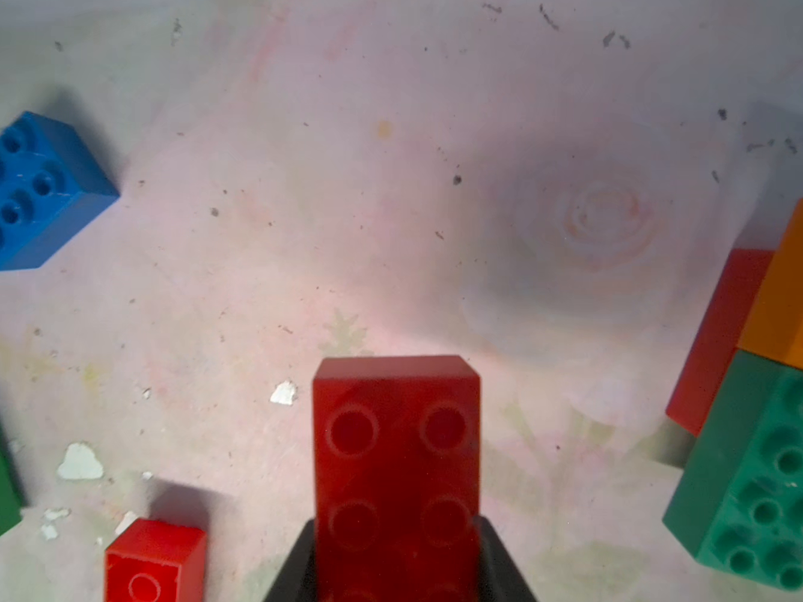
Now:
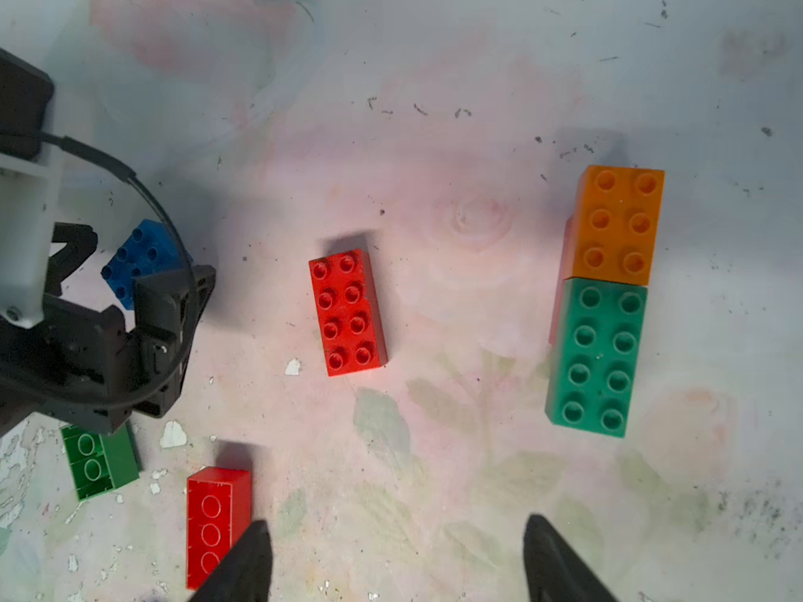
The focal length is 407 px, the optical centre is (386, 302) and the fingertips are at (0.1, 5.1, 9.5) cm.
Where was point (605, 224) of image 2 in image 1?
out of view
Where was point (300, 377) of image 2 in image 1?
[294, 408]
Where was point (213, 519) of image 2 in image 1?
out of view
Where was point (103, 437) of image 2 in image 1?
out of view
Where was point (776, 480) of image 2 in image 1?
out of view
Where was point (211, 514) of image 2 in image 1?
[144, 599]
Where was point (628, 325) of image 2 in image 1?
out of view
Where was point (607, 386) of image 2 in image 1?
[801, 531]
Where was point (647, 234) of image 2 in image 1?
out of view
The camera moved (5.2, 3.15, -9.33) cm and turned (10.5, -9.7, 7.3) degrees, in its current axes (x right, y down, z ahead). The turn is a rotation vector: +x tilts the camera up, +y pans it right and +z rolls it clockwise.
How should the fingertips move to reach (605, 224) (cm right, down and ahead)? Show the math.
Match in image 1: out of view, so can't triangulate
Depth ≈ 18.3 cm
Right of the camera ≈ 9.8 cm
Down from the camera ≈ -3.3 cm
From the fingertips = (right, down, depth) - fingertips = (9.8, -3.3, 18.3) - (0.1, 5.1, 9.5) = (9.7, -8.4, 8.8) cm
Is that point where the fingertips would close? no
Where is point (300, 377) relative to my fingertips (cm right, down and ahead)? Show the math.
Match in image 1: (294, 408)
Lens distortion: small
With the camera's turn undone = (294, 408) rotated by (-10.5, 9.7, -7.3) degrees = (380, 497)
Shift in y = 497 - 377 = 120 px
Pixels from centre = 497 - 302 = 195 px
Depth = (focal length × move down - pixels from centre × move ahead) / shift = (407 × 3.15 - 195 × (-9.33)) / 120 = (1282.05 - (-1819.35)) / 120 = 3101.4 / 120 = 25.8 cm
Right of the camera ≈ -5.5 cm
Down from the camera ≈ 4.4 cm
From the fingertips = (right, down, depth) - fingertips = (-5.5, 4.4, 25.8) - (0.1, 5.1, 9.5) = (-5.6, -0.7, 16.3) cm
Is that point where the fingertips would close? no
